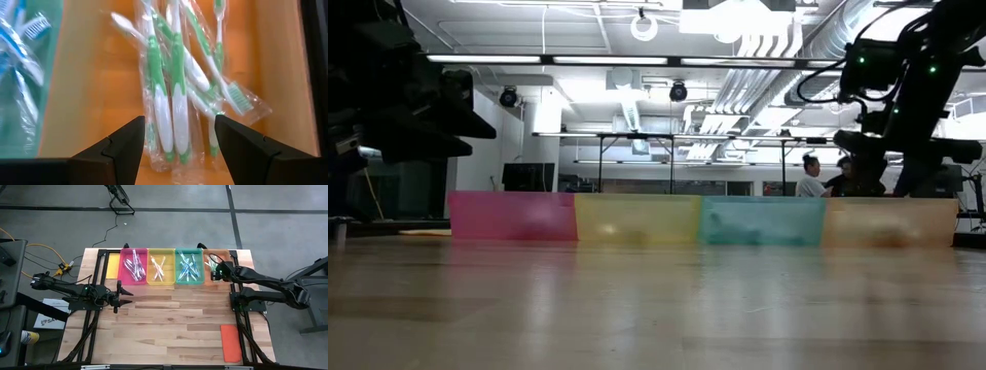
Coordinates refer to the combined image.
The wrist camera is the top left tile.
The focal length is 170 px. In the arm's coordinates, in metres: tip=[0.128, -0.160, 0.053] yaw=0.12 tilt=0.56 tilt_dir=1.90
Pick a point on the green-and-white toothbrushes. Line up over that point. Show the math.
Green-and-white toothbrushes: pixel (174, 87)
Spot straight below the gripper: (184, 121)
Offset right in the image ≈ -0.009 m
Offset up in the image ≈ 0.031 m
Image right, in the arm's axes = (cos(yaw), sin(yaw)) = (cos(0.12), sin(0.12)) = (0.993, 0.120)
Image up, in the arm's axes = (-sin(yaw), cos(yaw)) = (-0.120, 0.993)
Move = offset right × image right + offset up × image up = -0.009 × (0.993, 0.120) + 0.031 × (-0.120, 0.993) = (-0.013, 0.030) m
Target = tip + move = (0.128, -0.160) + (-0.013, 0.030) = (0.115, -0.130) m
Distance to move = √((-0.013)² + 0.030²) = 0.033 m
Lined up already (within 0.02 m)? 0.033 ≥ 0.02, so no
